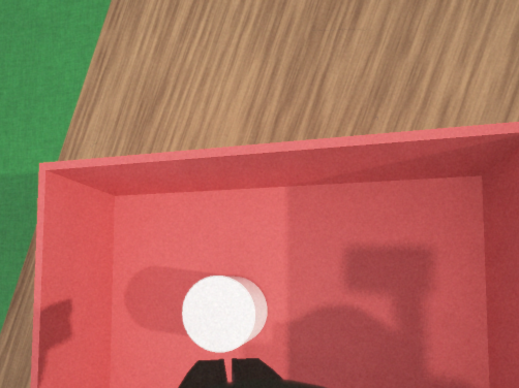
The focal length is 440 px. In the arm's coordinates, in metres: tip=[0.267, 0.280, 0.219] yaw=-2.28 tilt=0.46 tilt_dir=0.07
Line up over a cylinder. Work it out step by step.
Cylinder: pixel (223, 313)
Going straight down, the gripper lands at: (283, 328)
Error right in the picture: about -0.027 m
Error up in the picture: about 0.013 m
Picture right, in the arm's axes = (cos(yaw), sin(yaw)) = (cos(-2.28), sin(-2.28)) = (-0.651, -0.759)
Picture up, in the arm's axes = (-sin(yaw), cos(yaw)) = (0.759, -0.651)
Move = error right * picture right + error up * picture up = -0.027 * (-0.651, -0.759) + 0.013 * (0.759, -0.651) = (0.027, 0.012) m
Goal = tip + move = (0.267, 0.280) + (0.027, 0.012) = (0.294, 0.292) m
Length of the move = sqrt(0.027^2 + 0.012^2) = 0.030 m
Already lined up (within 0.02 m)? 0.030 >= 0.02, so no
